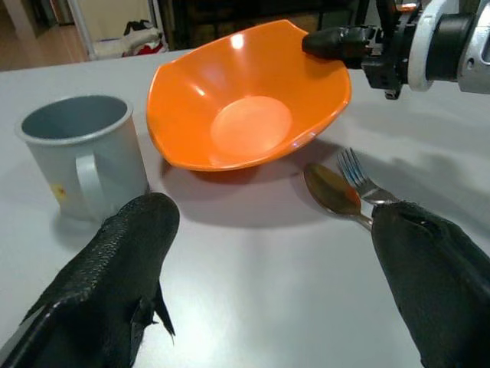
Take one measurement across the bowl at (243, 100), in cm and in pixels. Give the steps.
Real size ≈ 18.7 cm
Endpoints: (150, 134), (343, 64)
Size in pixels = √((343 - 150)² + (134 - 64)²) = 205 px
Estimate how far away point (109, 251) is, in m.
0.065
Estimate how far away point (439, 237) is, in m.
0.071
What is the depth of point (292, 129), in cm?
31.2
